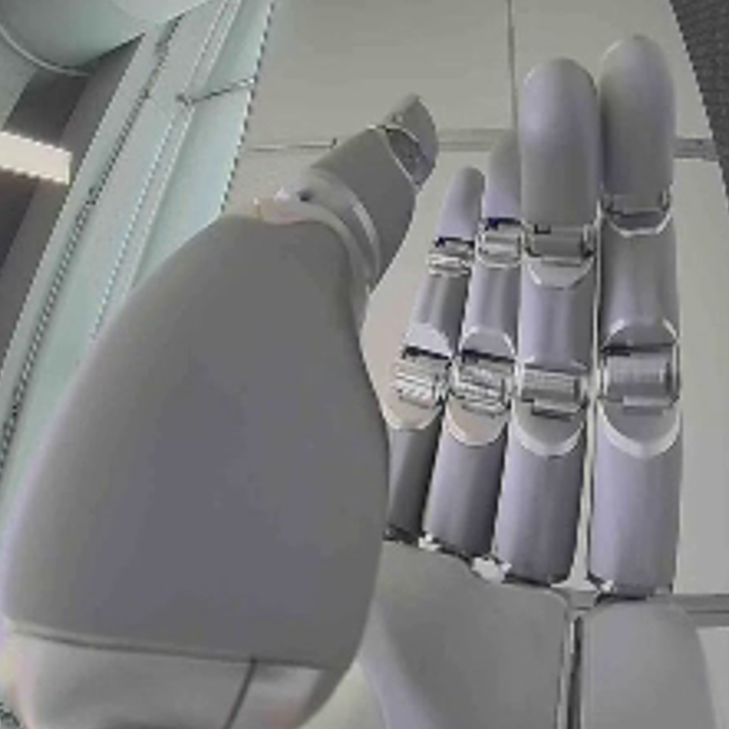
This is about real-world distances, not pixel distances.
The straight-line distance between point x=31, y=47 and point x=156, y=47 is 1.9 ft.
The range from the camera to point x=212, y=136 is 5.6 ft.
The camera sees point x=24, y=4 at a depth of 3.6 ft.
Judging by eye, point x=41, y=156 is 4.0 ft from the camera.
Of point x=648, y=21 and point x=31, y=47, the lower depth value goes to point x=648, y=21.
The camera sees point x=156, y=47 at a depth of 5.5 ft.
The scene depth at point x=24, y=301 is 4.3 ft.
